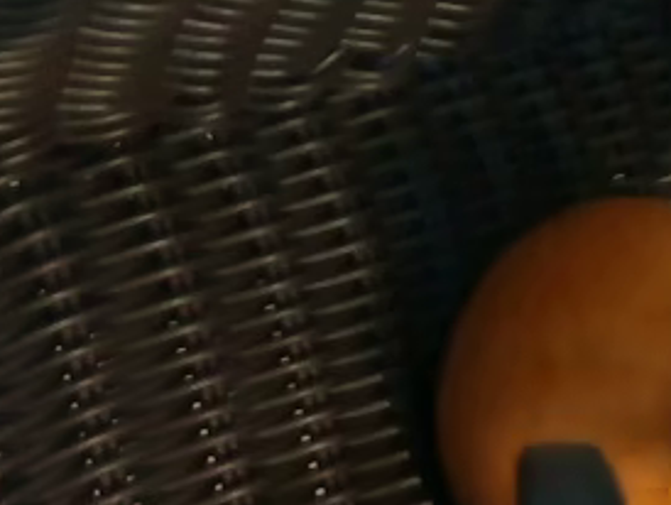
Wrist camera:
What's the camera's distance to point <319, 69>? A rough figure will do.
Roughly 18 centimetres.
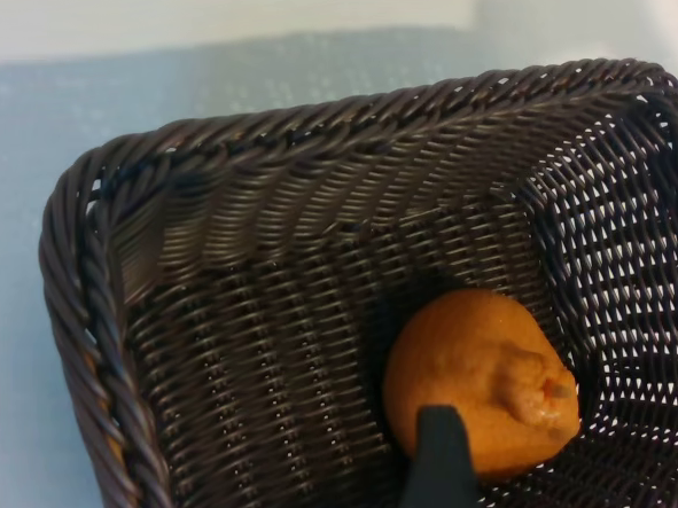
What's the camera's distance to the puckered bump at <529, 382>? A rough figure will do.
Roughly 17 centimetres.
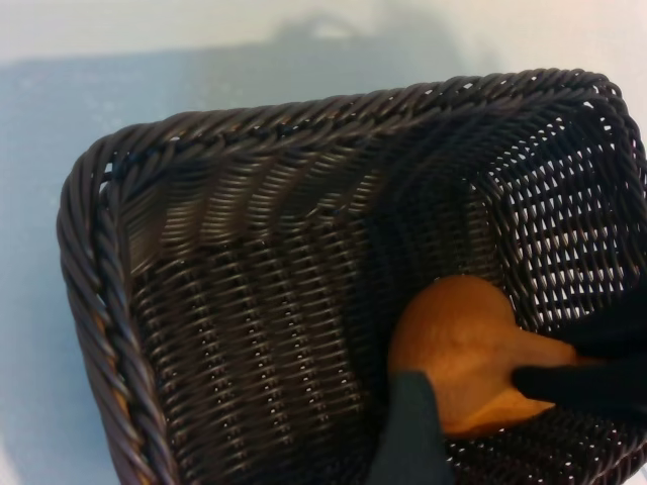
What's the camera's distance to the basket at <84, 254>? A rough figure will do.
Roughly 11 centimetres.
